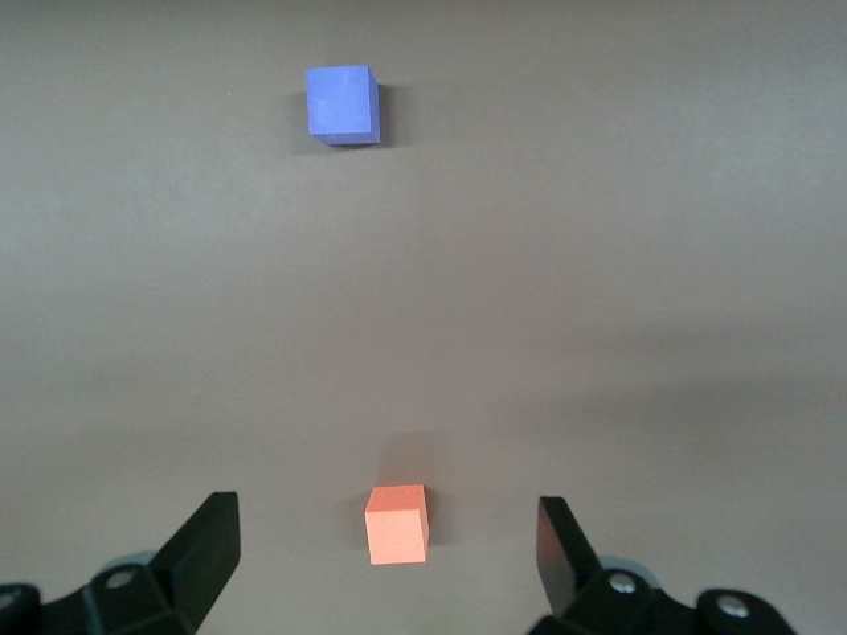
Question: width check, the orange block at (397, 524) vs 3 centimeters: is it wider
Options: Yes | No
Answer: Yes

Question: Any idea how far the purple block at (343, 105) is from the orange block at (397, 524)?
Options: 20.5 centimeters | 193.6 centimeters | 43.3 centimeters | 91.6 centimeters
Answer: 43.3 centimeters

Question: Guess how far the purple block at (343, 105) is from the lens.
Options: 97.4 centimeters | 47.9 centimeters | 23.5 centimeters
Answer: 47.9 centimeters

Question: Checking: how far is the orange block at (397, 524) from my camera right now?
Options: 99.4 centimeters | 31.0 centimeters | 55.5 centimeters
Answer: 55.5 centimeters

